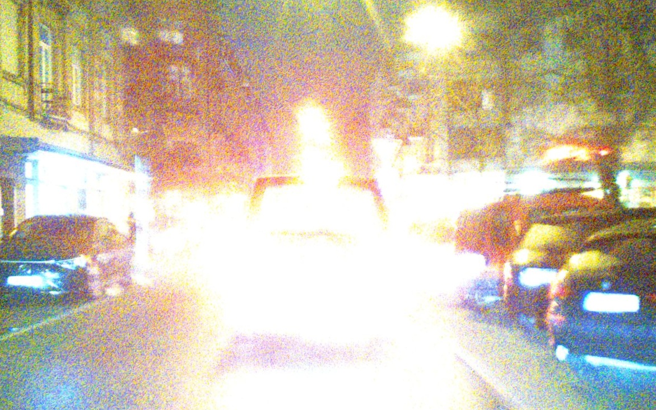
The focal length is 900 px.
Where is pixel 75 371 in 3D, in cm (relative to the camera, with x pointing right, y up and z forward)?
(-248, -156, 890)

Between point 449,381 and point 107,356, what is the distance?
384 cm

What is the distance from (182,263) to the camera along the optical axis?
101ft

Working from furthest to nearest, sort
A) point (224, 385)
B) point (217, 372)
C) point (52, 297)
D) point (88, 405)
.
point (52, 297), point (217, 372), point (224, 385), point (88, 405)

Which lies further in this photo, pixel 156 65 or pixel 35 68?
pixel 156 65

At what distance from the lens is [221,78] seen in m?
74.8

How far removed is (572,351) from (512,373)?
89 centimetres

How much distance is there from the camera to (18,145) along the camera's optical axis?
22.6 metres

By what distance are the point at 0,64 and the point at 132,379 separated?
16.8 meters

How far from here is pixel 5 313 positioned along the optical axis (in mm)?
15379

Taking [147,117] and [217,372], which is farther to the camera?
[147,117]

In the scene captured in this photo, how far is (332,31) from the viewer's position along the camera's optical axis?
86.3ft

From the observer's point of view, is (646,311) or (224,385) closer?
(646,311)

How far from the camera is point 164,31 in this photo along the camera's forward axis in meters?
60.7

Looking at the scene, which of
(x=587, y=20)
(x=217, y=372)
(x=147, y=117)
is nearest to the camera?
(x=217, y=372)

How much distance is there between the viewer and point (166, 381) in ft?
27.7

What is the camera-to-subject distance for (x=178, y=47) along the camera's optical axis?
6010 cm

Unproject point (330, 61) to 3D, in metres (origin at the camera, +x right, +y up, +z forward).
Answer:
(0.06, 3.98, 26.44)

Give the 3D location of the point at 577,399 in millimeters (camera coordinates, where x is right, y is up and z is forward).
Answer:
(2080, -1545, 7495)

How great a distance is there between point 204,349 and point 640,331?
504 cm

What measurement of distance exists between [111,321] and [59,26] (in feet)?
59.1

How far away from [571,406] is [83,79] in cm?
2813

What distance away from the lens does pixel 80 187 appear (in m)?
30.6
